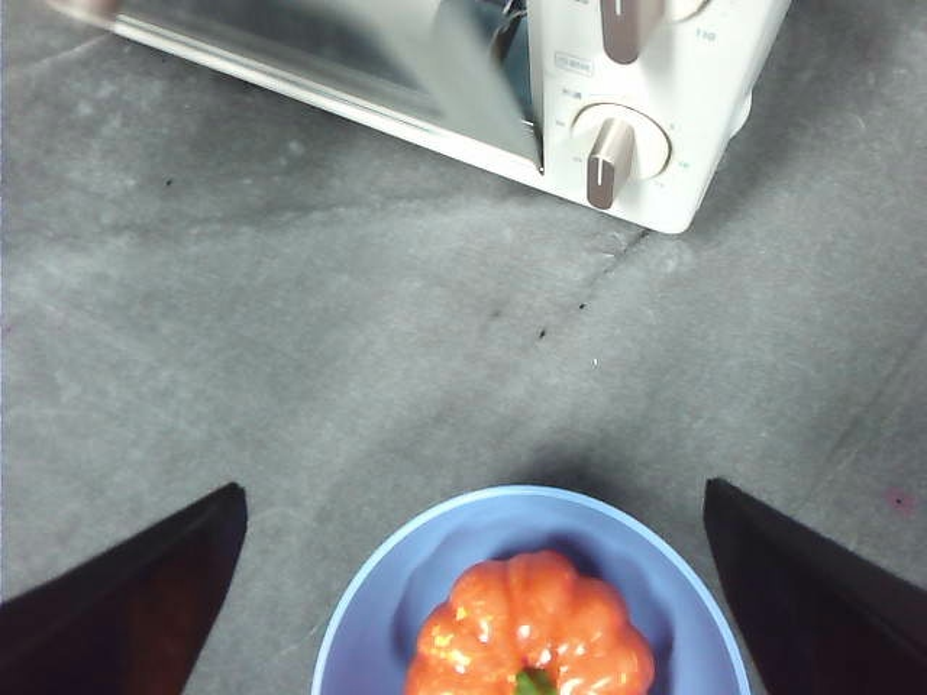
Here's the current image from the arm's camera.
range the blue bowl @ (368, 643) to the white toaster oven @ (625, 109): 20 centimetres
